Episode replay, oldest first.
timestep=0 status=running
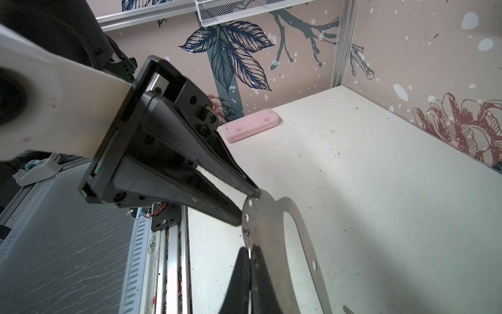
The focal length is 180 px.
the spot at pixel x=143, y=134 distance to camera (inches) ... 4.4
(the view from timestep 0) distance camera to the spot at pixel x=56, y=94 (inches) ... 3.2
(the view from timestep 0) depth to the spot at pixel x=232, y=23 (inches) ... 23.2
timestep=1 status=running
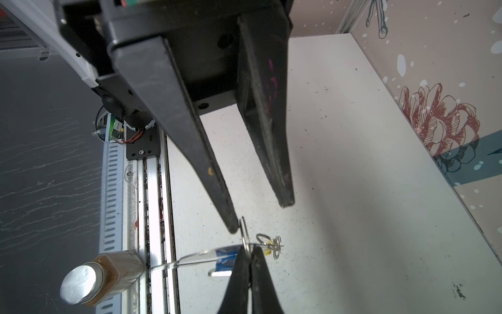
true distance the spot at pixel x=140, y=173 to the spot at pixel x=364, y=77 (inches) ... 28.7
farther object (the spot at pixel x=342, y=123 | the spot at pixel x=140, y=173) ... spot at pixel x=342, y=123
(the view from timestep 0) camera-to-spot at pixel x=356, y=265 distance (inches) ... 12.7
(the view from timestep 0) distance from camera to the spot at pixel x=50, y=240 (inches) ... 18.1
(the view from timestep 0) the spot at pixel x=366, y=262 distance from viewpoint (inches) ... 12.7
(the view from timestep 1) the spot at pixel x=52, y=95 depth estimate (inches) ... 17.7
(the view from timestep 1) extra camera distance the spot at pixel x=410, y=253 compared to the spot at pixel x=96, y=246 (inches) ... 2.2
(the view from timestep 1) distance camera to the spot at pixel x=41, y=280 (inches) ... 12.3
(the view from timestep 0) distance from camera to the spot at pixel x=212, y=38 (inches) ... 23.4
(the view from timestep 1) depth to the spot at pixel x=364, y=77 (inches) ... 23.6
